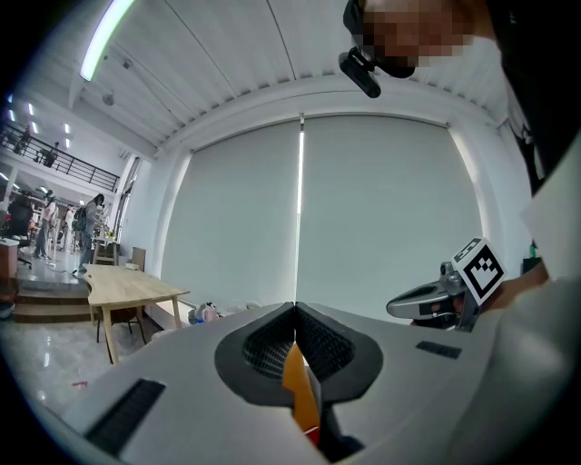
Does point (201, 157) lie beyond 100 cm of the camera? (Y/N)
Y
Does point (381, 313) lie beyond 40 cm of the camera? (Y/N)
Y
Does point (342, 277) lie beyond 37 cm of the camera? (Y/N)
Y
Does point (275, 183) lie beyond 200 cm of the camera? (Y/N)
N
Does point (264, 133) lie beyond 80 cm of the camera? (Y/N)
Y
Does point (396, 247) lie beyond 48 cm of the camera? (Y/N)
Y
